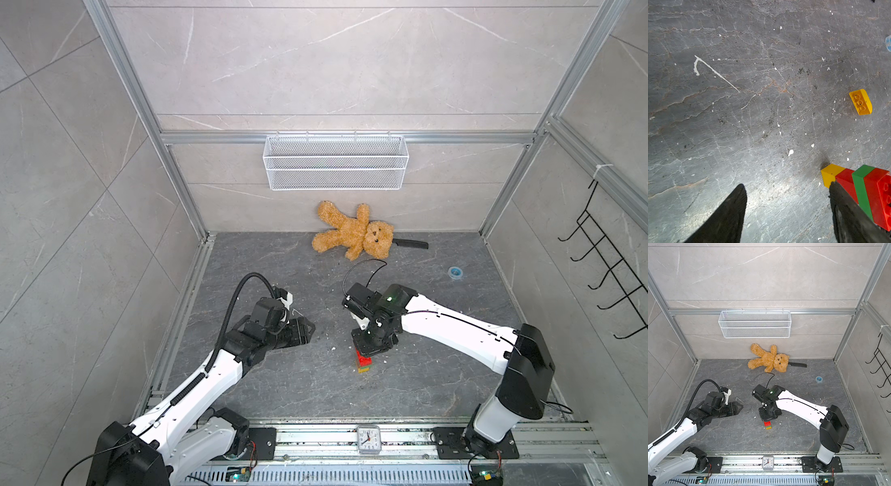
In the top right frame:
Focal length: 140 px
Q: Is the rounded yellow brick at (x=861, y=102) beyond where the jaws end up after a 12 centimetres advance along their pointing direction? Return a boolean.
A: true
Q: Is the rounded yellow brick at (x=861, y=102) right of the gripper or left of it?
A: right
